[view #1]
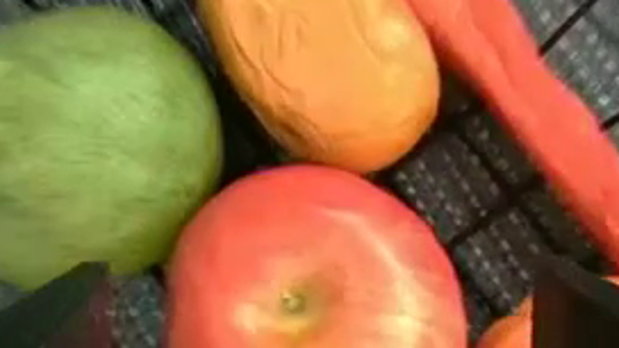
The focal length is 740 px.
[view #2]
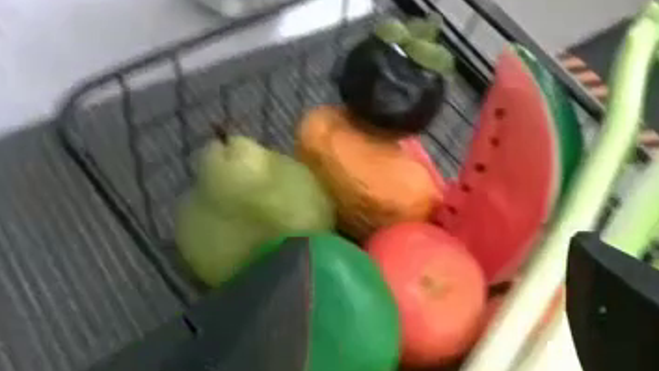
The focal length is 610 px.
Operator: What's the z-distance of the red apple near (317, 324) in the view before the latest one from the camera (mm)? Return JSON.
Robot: {"value_mm": 157}
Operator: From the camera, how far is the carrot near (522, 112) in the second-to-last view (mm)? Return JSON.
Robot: {"value_mm": 197}
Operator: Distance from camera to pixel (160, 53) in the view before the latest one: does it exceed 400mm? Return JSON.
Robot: {"value": false}
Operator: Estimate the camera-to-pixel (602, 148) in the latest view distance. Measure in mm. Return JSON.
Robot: {"value_mm": 258}
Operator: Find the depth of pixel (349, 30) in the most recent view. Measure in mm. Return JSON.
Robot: {"value_mm": 479}
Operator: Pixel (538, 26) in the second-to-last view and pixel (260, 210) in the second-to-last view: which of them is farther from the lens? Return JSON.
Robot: {"value": "pixel (538, 26) in the second-to-last view"}
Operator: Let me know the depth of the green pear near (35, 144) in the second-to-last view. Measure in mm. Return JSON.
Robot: {"value_mm": 156}
